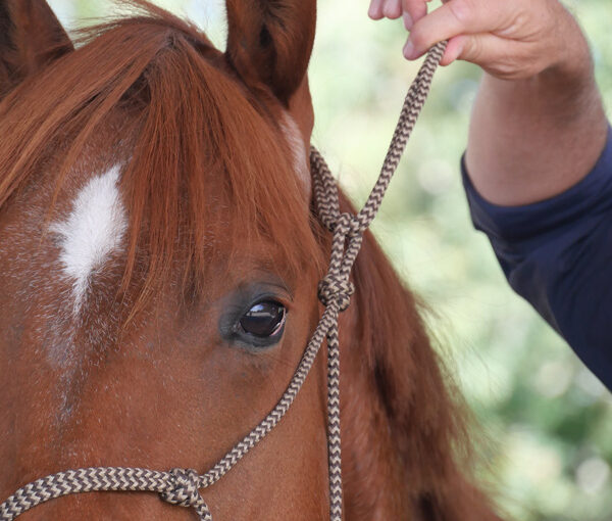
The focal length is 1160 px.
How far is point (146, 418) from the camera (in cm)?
94.5
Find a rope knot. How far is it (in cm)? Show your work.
Location: (184, 488)
Endpoints: (183, 506), (184, 469)
Size in pixels = √((184 − 183)² + (506 − 469)²) = 37 px
True size ≈ 3.0 cm
Depth = focal length × true size / size in pixels = 1160 × 3.0 / 37 = 94.1 cm
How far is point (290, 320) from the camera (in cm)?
105.6
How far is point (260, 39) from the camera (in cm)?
111.3
